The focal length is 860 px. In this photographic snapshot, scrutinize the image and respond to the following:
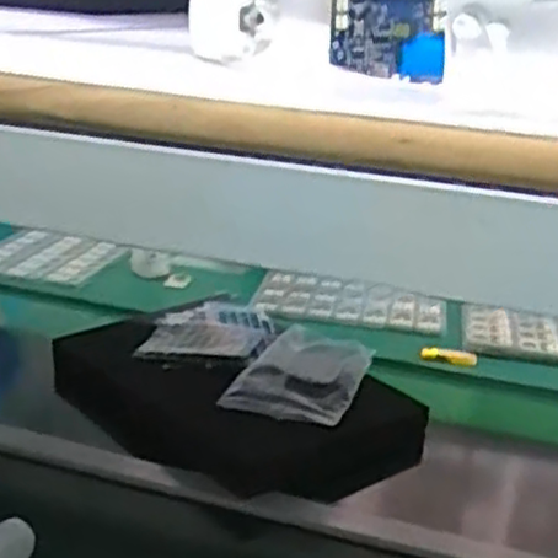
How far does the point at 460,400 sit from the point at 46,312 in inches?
28.45

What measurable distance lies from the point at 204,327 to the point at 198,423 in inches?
10.00

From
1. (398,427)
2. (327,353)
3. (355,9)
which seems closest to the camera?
(355,9)

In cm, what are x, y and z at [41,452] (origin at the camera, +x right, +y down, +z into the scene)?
(-26.9, 19.7, 96.2)

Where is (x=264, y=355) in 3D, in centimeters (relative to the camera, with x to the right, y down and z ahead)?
(-1.9, 10.3, 114.0)

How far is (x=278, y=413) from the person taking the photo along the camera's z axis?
3.297ft

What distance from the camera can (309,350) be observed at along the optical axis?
1155mm

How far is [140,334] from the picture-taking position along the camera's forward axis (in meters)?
1.23

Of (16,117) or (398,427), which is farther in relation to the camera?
(398,427)

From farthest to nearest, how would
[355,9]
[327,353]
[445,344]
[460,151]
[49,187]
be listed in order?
[445,344]
[327,353]
[355,9]
[49,187]
[460,151]

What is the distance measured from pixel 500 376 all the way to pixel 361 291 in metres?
0.33

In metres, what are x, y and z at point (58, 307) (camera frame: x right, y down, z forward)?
(-0.379, 0.053, 1.499)

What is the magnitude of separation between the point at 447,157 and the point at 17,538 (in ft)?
2.02

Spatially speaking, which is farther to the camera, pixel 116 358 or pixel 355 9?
pixel 116 358

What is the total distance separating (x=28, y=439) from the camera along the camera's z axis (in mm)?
986

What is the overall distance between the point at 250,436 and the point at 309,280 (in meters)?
0.63

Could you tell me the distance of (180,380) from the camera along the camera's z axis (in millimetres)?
1104

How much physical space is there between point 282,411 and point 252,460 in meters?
0.08

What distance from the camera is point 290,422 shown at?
993 mm

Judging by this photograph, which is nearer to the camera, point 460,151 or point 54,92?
point 460,151

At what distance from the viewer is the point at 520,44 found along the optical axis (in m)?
0.35

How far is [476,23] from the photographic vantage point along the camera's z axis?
1.139ft

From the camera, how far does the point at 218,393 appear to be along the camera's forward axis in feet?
3.47
